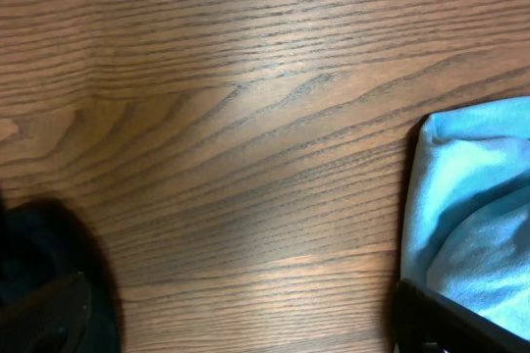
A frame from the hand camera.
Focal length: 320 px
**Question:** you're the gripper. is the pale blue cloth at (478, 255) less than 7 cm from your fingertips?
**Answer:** Nope

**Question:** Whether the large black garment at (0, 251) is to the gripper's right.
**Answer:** Nope

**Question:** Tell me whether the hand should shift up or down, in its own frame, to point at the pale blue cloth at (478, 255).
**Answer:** Down

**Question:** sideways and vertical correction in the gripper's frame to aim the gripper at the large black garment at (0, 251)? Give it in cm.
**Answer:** 13.8 cm to the left / 4.5 cm down

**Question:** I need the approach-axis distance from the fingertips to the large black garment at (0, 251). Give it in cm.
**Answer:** 7.2 cm

